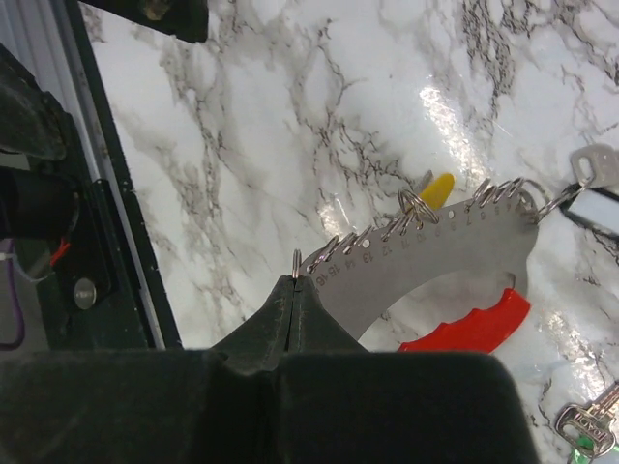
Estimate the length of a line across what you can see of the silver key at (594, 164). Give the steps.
True size ≈ 2.4 cm
Endpoints: (594, 144), (594, 188)
Size in the image = 188 - 144 = 44 px
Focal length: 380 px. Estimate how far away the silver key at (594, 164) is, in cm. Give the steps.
Distance from the camera = focal length × true size / size in the image = 380 × 2.4 / 44 = 20.7 cm
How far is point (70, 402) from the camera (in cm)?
3.2
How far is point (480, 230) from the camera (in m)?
0.196
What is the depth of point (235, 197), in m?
0.303
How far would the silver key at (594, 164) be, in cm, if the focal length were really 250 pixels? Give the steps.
Distance from the camera = focal length × true size / size in the image = 250 × 2.4 / 44 = 13.6 cm
